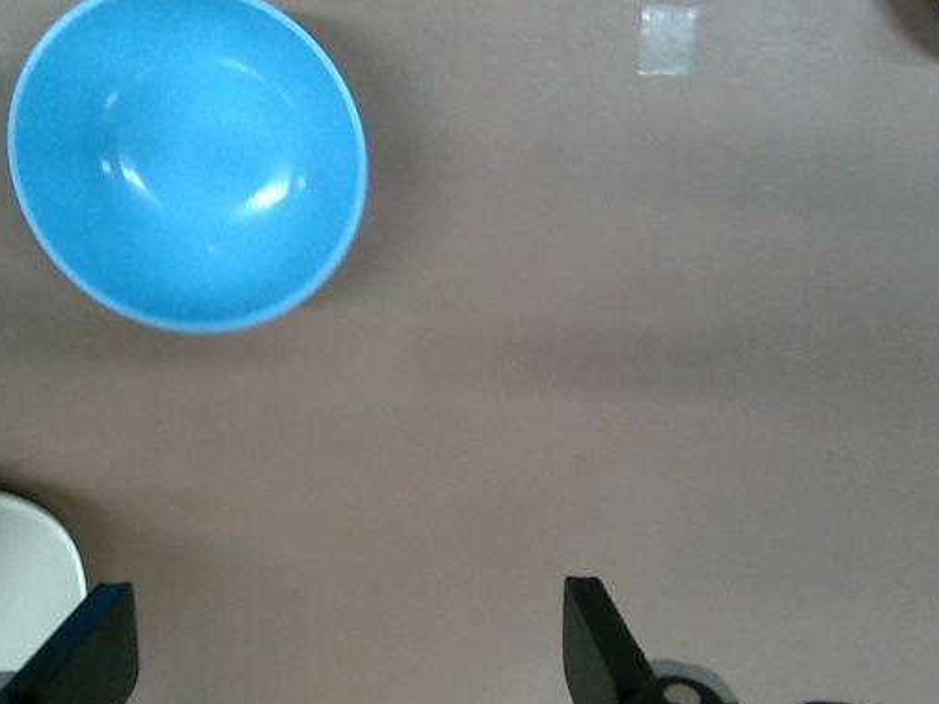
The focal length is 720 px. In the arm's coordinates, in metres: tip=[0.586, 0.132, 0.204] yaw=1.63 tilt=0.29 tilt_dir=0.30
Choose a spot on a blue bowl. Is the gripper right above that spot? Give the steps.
Blue bowl: pixel (189, 155)
Where the gripper would land: (347, 295)
Error right in the picture ~ -0.068 m
Error up in the picture ~ 0.072 m
Picture right, in the arm's axes = (cos(yaw), sin(yaw)) = (cos(1.63), sin(1.63)) = (-0.059, 0.998)
Picture up, in the arm's axes = (-sin(yaw), cos(yaw)) = (-0.998, -0.059)
Move = error right * picture right + error up * picture up = -0.068 * (-0.059, 0.998) + 0.072 * (-0.998, -0.059) = (-0.068, -0.072) m
New position = tip + move = (0.586, 0.132) + (-0.068, -0.072) = (0.518, 0.060) m
Length of the move = sqrt((-0.068)**2 + (-0.072)**2) = 0.099 m
Lined up (within 0.02 m)? 0.099 >= 0.02, so no
